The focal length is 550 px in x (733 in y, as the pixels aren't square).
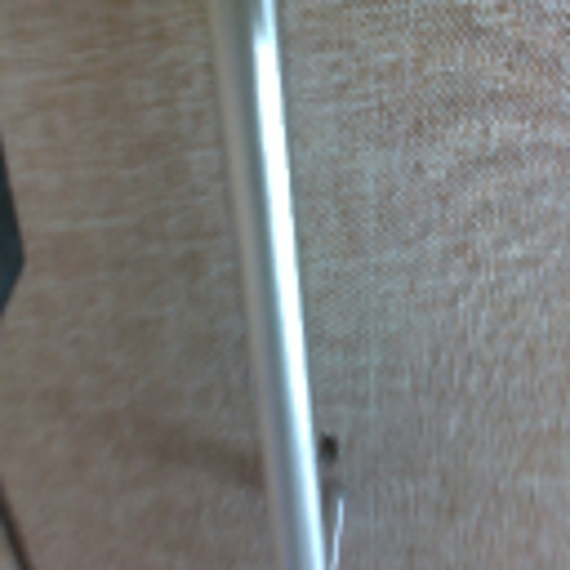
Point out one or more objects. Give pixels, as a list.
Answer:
- topmost drawer (434, 269)

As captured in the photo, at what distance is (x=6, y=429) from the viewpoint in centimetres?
16.5
